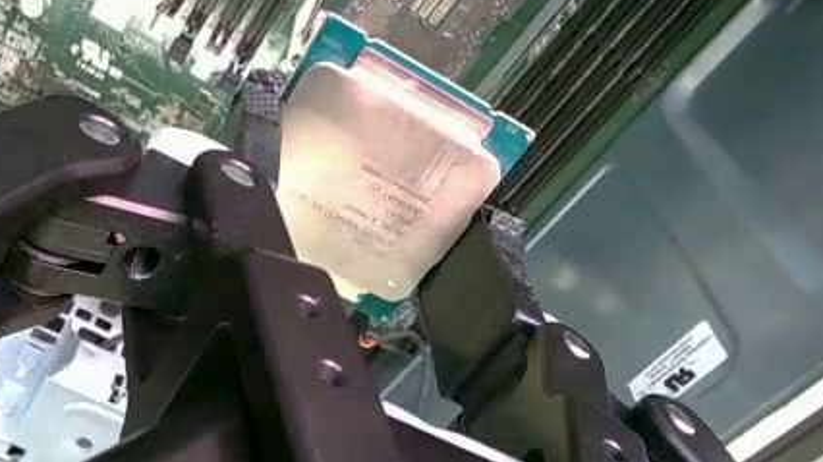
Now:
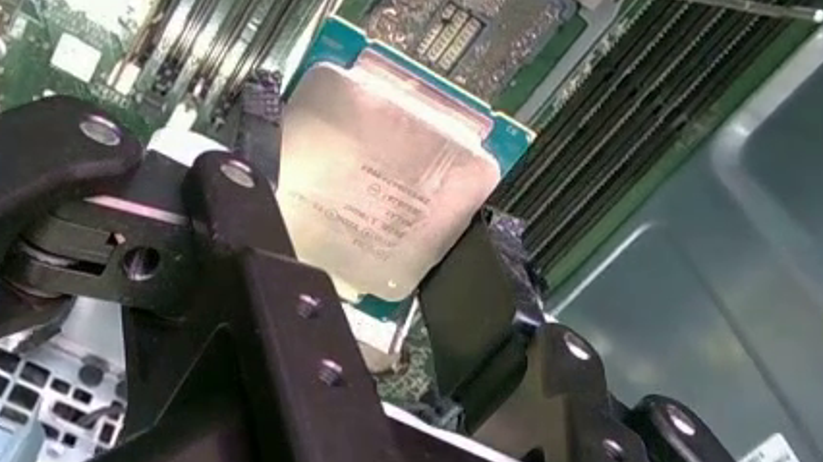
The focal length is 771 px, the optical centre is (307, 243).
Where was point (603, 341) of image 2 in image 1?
[570, 271]
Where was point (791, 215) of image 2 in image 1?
[724, 150]
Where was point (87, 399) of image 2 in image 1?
[108, 327]
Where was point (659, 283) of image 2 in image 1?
[616, 214]
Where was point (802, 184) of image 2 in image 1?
[735, 124]
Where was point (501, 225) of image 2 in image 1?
on the gripper
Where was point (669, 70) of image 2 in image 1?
[627, 29]
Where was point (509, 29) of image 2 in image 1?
out of view
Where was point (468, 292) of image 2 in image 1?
on the gripper
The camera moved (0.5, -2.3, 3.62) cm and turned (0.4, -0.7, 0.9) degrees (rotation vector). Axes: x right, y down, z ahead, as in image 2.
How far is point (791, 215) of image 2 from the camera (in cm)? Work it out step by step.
In image 1: (724, 150)
Lens distortion: small
Corrected for the turn = (724, 150) rotated by (-0.4, 0.7, -0.9) degrees = (734, 148)
Shift in y = 148 - 215 = -67 px
Pixels from centre = 148 - 243 = -95 px
Depth = (focal length * move down - pixels from centre * move ahead) / shift = (771 * (-2.3) - (-95) * 3.62) / (-67) = (-1773.3 - (-343.9)) / (-67) = -1429.4 / (-67) = 21.3 cm
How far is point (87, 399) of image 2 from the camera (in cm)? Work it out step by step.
In image 1: (108, 327)
Lens distortion: small
Corrected for the turn = (108, 327) rotated by (-0.4, 0.7, -0.9) degrees = (119, 335)
Shift in y = 335 - 399 = -64 px
Pixels from centre = 335 - 243 = 92 px
Depth = (focal length * move down - pixels from centre * move ahead) / shift = (771 * (-2.3) - 92 * 3.62) / (-64) = (-1773.3 - 333.04) / (-64) = -2106.34 / (-64) = 32.9 cm
